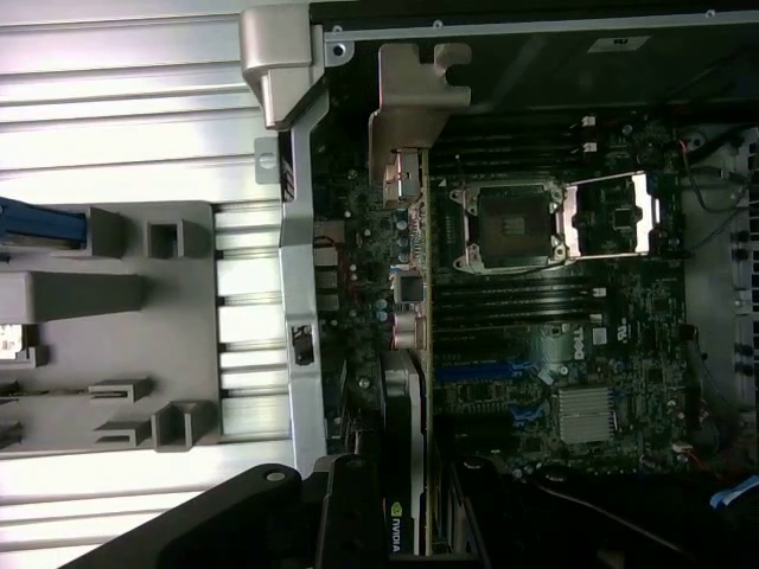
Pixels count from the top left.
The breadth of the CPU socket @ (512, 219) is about 3.1 inches.
